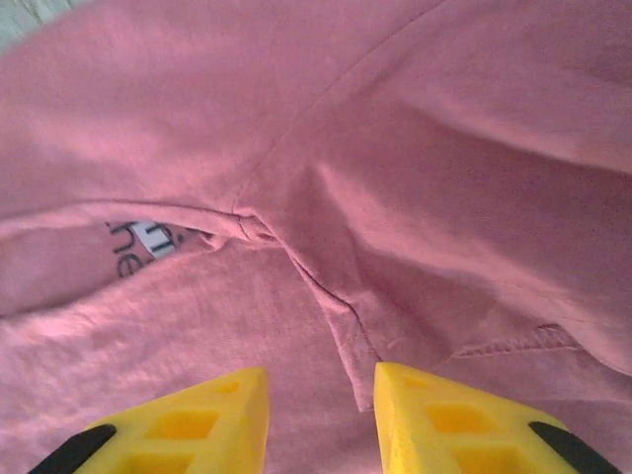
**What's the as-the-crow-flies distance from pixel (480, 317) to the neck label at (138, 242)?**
142mm

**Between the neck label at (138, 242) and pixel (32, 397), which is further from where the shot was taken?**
pixel (32, 397)

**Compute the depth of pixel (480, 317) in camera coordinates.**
124mm

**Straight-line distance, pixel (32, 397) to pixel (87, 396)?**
40mm

